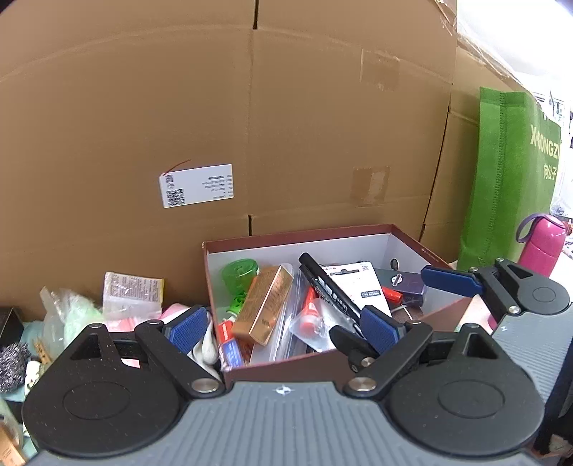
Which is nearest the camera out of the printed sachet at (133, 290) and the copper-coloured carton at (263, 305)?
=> The copper-coloured carton
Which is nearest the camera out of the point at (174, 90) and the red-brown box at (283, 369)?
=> The red-brown box at (283, 369)
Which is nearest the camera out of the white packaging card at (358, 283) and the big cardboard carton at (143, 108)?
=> The big cardboard carton
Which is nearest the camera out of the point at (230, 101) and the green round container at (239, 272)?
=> The point at (230, 101)
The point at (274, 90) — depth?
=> Roughly 247 mm
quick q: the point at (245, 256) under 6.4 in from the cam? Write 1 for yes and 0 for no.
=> 0
